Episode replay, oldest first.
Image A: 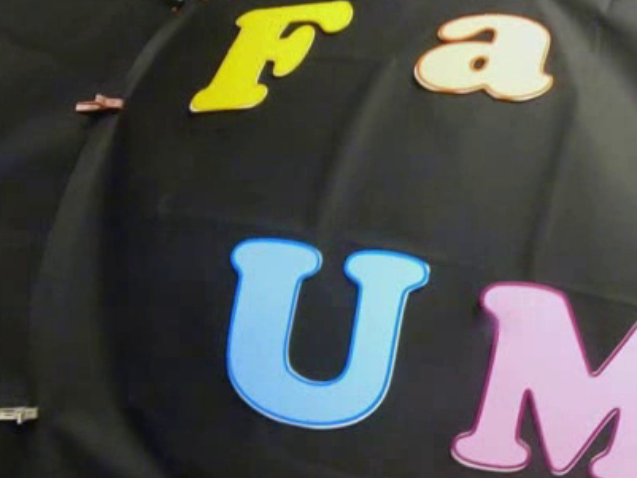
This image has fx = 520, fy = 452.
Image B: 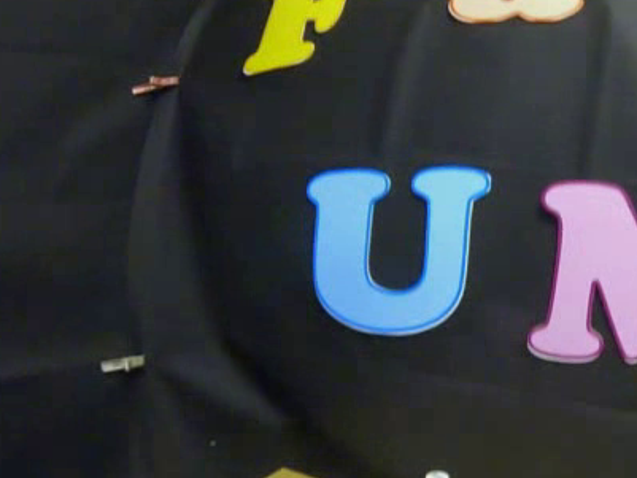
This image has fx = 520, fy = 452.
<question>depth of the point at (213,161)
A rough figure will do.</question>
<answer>Roughly 107cm</answer>
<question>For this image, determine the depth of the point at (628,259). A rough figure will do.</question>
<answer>Roughly 62cm</answer>
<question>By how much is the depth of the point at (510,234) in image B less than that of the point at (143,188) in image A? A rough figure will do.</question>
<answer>27cm</answer>
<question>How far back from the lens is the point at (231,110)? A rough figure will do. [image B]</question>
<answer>Roughly 107cm</answer>
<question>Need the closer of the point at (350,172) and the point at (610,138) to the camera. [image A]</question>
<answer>The point at (610,138)</answer>
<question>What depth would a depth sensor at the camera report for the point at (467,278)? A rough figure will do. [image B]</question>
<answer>Roughly 75cm</answer>
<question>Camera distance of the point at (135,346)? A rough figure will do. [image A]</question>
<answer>Roughly 90cm</answer>
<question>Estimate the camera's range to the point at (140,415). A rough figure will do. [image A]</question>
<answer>Roughly 87cm</answer>
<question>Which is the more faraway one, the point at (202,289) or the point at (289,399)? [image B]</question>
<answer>The point at (202,289)</answer>
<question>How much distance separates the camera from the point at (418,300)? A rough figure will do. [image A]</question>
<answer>Roughly 71cm</answer>
